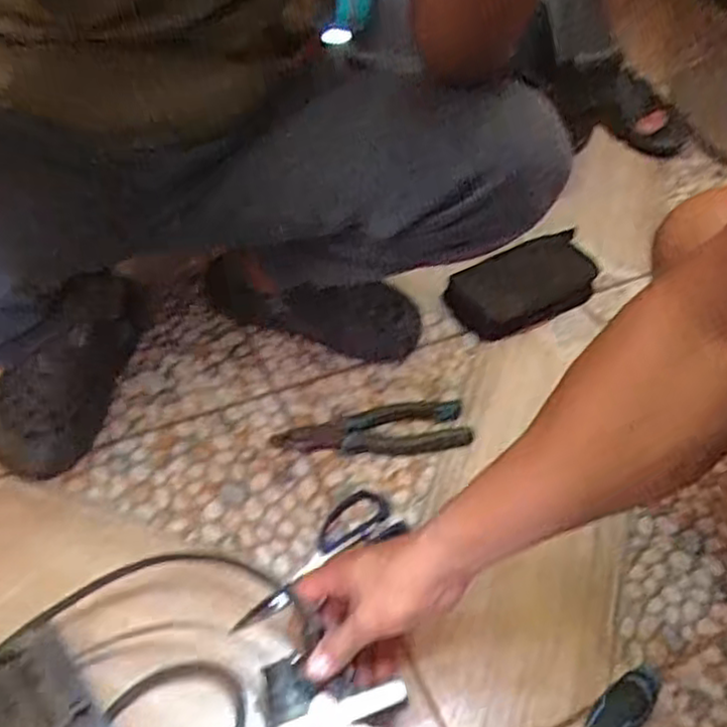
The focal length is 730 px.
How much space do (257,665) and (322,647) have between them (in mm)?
78

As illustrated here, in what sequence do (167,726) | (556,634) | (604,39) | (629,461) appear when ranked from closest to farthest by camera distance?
1. (629,461)
2. (167,726)
3. (556,634)
4. (604,39)

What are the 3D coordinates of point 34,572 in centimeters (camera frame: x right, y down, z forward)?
(-27.6, 17.5, 60.8)

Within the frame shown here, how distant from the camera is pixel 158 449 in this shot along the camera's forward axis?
706 millimetres

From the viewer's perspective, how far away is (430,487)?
2.312ft

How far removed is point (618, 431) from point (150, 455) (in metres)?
0.453

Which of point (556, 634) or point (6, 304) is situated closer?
point (6, 304)

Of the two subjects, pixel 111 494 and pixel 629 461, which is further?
pixel 111 494

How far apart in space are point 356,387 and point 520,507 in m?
0.336

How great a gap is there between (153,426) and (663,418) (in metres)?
0.489

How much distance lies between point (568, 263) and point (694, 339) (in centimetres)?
64.3

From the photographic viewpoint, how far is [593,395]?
1.426 ft

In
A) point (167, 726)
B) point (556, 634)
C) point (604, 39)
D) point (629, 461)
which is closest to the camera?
point (629, 461)

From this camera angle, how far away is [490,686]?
58.7 cm

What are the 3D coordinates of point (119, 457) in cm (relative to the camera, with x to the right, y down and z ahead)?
(-23.5, 9.1, 69.8)

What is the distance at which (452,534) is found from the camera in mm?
487

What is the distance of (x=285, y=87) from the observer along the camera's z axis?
0.606m

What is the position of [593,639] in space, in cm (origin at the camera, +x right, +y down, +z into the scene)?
(19.9, 23.9, 62.7)

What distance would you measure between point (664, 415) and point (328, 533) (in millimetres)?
342

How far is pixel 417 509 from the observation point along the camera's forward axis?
27.16 inches

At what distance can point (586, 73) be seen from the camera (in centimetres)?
91.3

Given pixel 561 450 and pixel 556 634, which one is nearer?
pixel 561 450

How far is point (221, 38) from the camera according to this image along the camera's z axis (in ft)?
1.733
